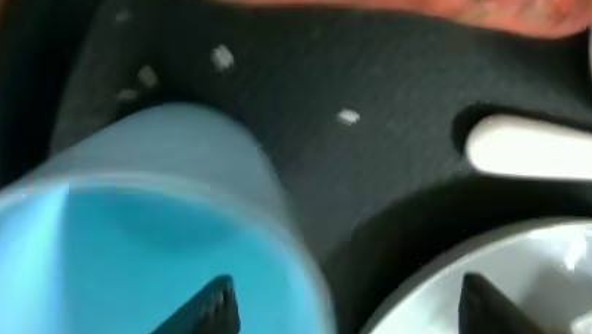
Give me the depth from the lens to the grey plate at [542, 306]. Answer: Seen from the camera, the grey plate at [542, 306] lies at a depth of 8.1 inches.
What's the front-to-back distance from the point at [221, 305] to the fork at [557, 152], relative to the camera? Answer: Compared with the point at [221, 305], the fork at [557, 152] is farther from the lens by 3.4 inches.
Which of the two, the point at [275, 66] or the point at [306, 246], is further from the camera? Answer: Ranking the point at [275, 66] and the point at [306, 246] by depth, the farther comes out as the point at [306, 246].
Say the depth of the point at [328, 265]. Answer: Along the camera's viewing axis, the point at [328, 265] is 7.5 inches out.
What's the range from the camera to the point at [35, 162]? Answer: The point at [35, 162] lies at roughly 6.3 inches from the camera.
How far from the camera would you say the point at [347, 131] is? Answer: In camera coordinates, the point at [347, 131] has a depth of 6.7 inches.
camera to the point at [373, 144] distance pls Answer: The camera is separated from the point at [373, 144] by 6.8 inches.
